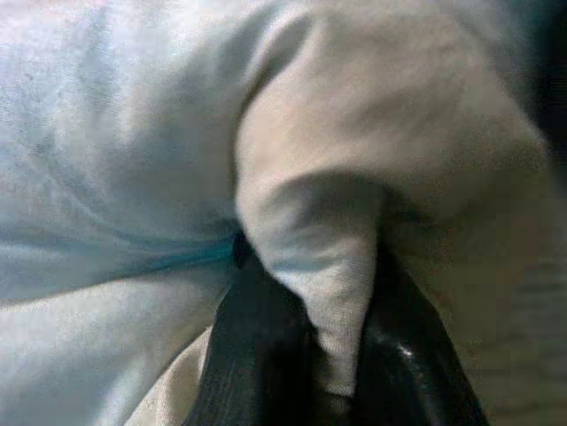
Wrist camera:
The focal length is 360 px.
From where this photo was taken, how far away is the spot at (x=76, y=408) in centimetres? 8.7
What's the depth of the spot at (x=16, y=237) in this frame in centimetres? 8.0
What's the depth to the spot at (x=64, y=185) in centimetres? 6.9
What distance is the spot at (x=225, y=35) from the camera at in centimetres? 5.7
Range to the spot at (x=86, y=104) in centimetres? 6.3
Estimate depth: the spot at (x=213, y=334). [centimetres] 6.0
What's the range from the camera to the spot at (x=72, y=51) in centimetres? 6.3
The spot at (x=16, y=237) from the spot at (x=86, y=104), distance in centimetres? 3.9
